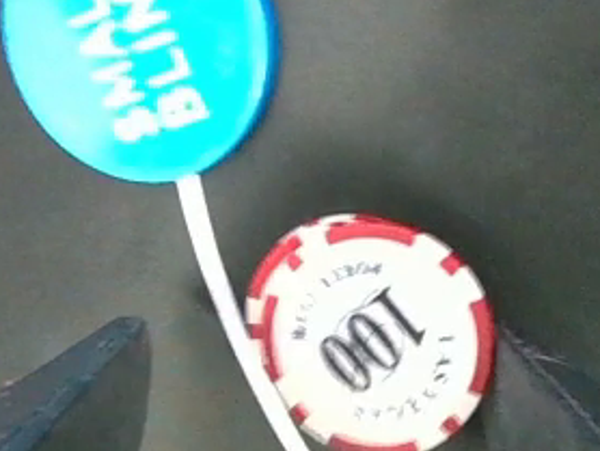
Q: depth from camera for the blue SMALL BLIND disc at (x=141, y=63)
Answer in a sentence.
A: The blue SMALL BLIND disc at (x=141, y=63) sits about 14.7 cm away.
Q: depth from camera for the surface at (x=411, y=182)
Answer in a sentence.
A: The surface at (x=411, y=182) sits about 14.5 cm away.
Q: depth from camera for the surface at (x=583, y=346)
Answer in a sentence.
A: The surface at (x=583, y=346) sits about 14.5 cm away.
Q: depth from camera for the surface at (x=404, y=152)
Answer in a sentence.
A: The surface at (x=404, y=152) sits about 14.3 cm away.
